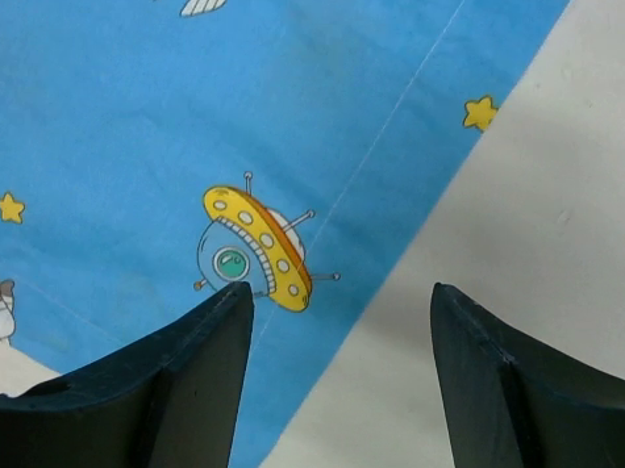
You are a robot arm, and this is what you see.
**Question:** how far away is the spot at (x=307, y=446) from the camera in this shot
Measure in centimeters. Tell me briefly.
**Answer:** The spot at (x=307, y=446) has a depth from the camera of 22 cm.

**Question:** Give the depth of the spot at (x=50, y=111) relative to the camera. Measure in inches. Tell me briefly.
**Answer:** The camera sees the spot at (x=50, y=111) at a depth of 8 in.

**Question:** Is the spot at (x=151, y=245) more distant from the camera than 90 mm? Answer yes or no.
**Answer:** Yes

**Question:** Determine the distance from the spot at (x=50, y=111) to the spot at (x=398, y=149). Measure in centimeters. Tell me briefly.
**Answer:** Going straight from the spot at (x=50, y=111) to the spot at (x=398, y=149) covers 13 cm.

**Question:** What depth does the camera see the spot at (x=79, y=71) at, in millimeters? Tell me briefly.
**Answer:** In this image, the depth of the spot at (x=79, y=71) is roughly 189 mm.

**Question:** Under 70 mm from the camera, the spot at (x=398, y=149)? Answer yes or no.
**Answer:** No

